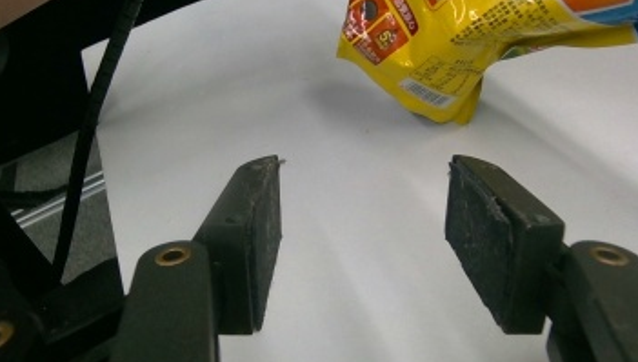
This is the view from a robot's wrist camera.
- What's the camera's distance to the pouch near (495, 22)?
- ~0.163 m
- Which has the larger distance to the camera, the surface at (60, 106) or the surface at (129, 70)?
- The surface at (60, 106)
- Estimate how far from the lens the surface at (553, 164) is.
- ~0.214 m
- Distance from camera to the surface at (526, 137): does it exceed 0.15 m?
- Yes
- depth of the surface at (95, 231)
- ~1.092 m
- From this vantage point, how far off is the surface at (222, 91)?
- ~0.310 m
